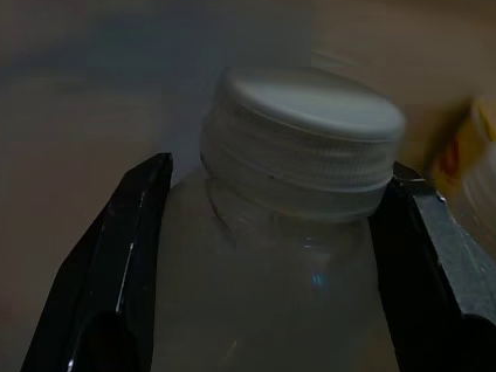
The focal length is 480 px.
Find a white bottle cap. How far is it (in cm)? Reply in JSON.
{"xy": [304, 139], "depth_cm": 7.3}
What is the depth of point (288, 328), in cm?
9.7
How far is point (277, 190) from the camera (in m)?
0.077
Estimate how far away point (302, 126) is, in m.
0.073
